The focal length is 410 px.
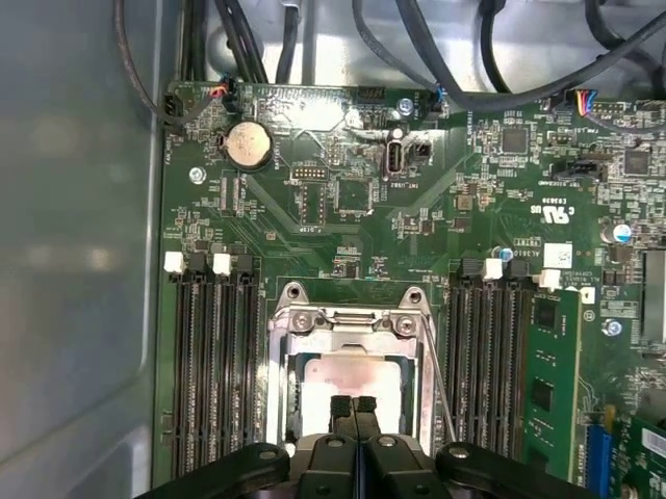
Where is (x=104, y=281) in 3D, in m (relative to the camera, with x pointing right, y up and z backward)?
(-0.082, -0.010, -0.150)

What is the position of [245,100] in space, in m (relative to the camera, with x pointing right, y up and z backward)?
(-0.040, 0.071, -0.190)

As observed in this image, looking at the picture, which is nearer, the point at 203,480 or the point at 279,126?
the point at 203,480

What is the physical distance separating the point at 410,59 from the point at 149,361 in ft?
0.623

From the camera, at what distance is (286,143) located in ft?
0.623

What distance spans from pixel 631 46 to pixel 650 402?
148 mm

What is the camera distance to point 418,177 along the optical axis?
0.624ft

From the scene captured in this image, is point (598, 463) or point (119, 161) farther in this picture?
point (598, 463)

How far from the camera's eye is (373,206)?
0.190m

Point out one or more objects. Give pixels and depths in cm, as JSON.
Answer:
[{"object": "socket", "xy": [273, 395], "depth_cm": 18.8}]

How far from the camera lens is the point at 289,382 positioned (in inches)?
7.39

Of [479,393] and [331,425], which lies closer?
[331,425]

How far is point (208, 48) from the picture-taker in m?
0.205

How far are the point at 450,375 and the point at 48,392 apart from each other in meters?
0.154

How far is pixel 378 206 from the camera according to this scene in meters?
0.190

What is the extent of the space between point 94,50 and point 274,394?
152 mm

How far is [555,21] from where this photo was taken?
0.204 meters

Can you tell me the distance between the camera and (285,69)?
203 mm
